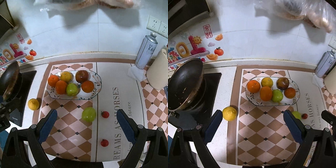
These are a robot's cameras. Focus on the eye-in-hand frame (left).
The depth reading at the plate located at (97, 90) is 35.7 centimeters.
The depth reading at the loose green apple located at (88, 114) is 27.9 centimeters.
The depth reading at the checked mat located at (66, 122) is 31.7 centimeters.
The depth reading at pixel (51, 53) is 47.4 centimeters.
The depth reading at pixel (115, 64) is 45.2 centimeters.
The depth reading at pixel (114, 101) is 34.0 centimeters.
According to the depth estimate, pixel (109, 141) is 25.4 centimeters from the camera.
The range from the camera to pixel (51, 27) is 31.2 centimeters.
